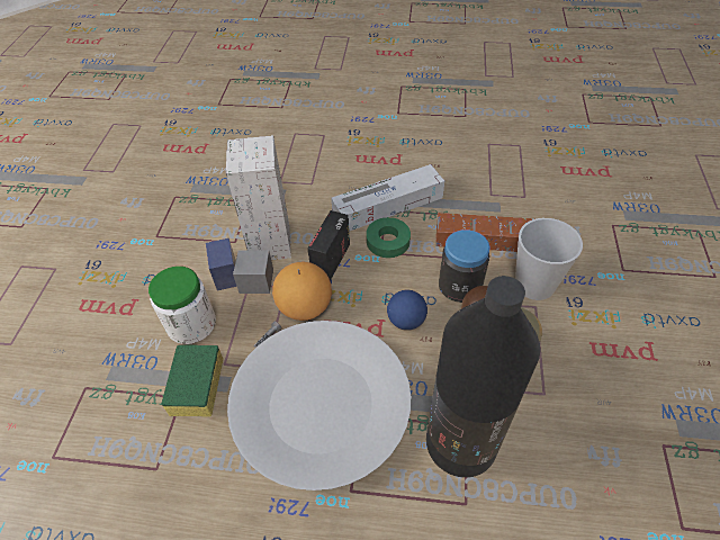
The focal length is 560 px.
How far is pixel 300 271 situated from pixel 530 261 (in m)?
0.313

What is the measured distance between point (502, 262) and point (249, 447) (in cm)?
46.5

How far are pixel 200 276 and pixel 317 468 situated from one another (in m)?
0.364

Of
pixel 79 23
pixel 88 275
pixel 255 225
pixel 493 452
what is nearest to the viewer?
pixel 493 452

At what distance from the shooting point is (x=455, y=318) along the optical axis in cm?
51.1

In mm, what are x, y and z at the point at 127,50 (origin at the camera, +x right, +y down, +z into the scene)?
(-543, -514, 1305)

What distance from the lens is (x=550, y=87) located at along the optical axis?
1.166 metres

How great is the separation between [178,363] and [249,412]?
11.5 centimetres

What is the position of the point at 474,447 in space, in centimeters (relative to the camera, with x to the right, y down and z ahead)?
(12.1, 18.7, 59.0)

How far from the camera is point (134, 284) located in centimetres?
86.2

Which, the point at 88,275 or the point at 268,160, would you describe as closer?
the point at 268,160

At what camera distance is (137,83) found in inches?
47.79

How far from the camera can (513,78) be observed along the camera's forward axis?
1.191 m

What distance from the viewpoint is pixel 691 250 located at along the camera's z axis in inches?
34.50

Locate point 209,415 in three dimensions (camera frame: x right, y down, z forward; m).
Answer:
(-0.193, 0.187, 0.716)

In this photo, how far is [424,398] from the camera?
2.390ft

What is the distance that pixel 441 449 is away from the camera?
63.2 centimetres

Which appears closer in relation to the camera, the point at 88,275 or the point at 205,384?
the point at 205,384

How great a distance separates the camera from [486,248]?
76.3 cm

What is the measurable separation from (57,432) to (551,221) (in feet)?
2.353

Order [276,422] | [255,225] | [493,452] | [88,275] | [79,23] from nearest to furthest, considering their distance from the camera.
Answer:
[493,452]
[276,422]
[255,225]
[88,275]
[79,23]

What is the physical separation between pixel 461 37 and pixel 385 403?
94.5 centimetres
